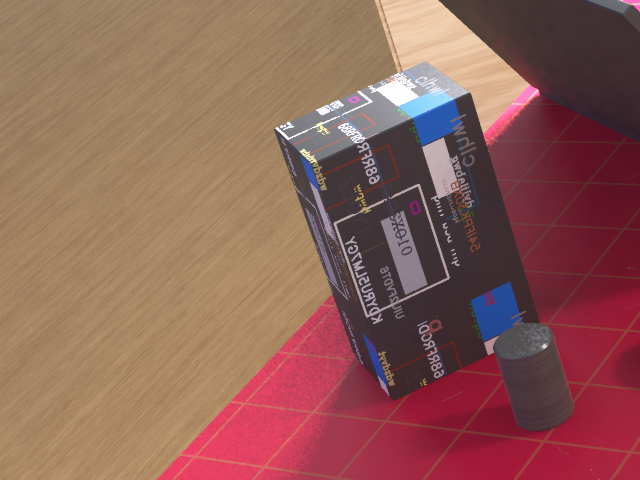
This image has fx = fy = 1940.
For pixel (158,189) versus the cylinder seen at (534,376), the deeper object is pixel (158,189).
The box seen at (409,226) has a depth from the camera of one hundred twelve centimetres.
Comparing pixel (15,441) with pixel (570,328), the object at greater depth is pixel (15,441).
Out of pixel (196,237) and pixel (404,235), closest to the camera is pixel (404,235).
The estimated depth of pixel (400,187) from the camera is one hundred eleven centimetres.
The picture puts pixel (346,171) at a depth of one hundred nine centimetres.
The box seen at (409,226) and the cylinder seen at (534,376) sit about twelve centimetres from each other.
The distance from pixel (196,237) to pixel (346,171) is two hundred thirty centimetres.
